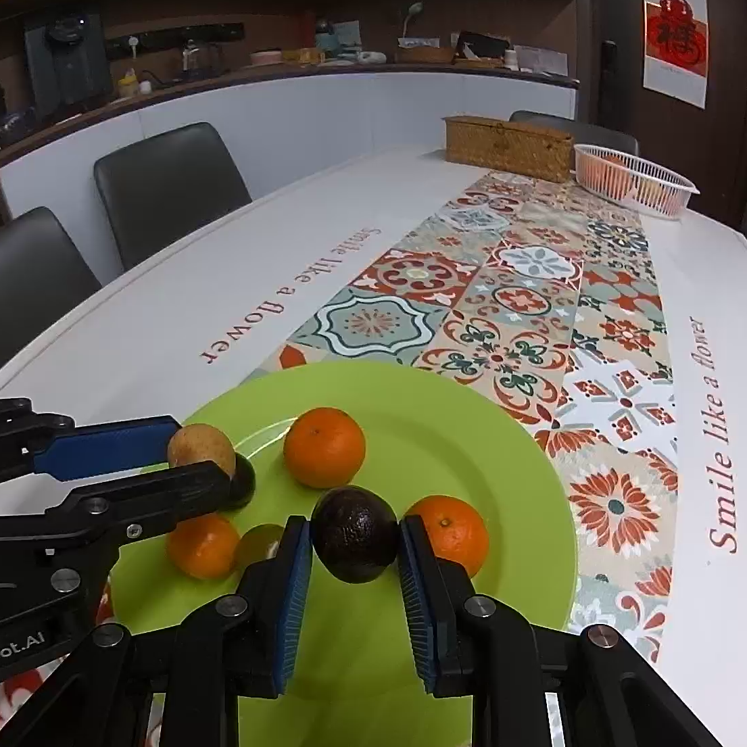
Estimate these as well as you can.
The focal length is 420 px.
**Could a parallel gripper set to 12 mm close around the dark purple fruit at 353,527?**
no

